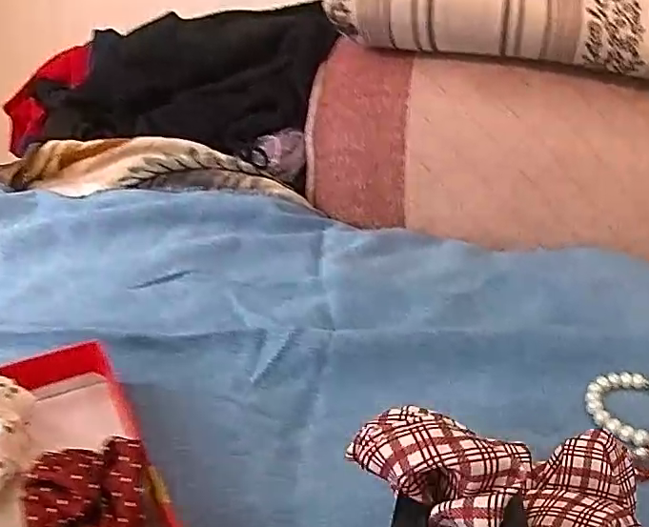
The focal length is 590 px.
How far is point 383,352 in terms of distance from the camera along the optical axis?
35.6 cm

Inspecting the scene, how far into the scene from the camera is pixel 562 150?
52.6cm

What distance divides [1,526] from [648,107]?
24.33 inches

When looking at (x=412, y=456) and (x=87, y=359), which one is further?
(x=87, y=359)

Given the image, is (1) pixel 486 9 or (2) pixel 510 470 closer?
(2) pixel 510 470

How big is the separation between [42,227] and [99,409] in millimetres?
274

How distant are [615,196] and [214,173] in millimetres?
401

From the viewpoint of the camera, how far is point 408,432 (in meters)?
0.111

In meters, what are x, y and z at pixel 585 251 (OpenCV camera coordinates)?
(0.244, -0.016, 0.515)

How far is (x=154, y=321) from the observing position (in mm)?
408

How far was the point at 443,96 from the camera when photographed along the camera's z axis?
54.8 cm

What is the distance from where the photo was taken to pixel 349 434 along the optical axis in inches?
12.07

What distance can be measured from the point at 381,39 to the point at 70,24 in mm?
619

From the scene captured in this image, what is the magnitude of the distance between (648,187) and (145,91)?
0.580 m

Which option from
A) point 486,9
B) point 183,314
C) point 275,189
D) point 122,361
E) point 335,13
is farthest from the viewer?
point 275,189

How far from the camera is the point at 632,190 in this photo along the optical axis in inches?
20.44

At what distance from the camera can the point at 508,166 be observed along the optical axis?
1.769ft

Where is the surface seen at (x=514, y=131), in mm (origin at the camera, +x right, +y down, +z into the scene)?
(176, -131, 534)

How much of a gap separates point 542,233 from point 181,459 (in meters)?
0.409

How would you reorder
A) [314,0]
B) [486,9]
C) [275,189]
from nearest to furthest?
[486,9], [275,189], [314,0]

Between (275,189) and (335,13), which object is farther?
(275,189)

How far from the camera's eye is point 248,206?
0.555 metres

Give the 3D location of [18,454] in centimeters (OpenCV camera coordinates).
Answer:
(-16.1, 8.7, 25.8)
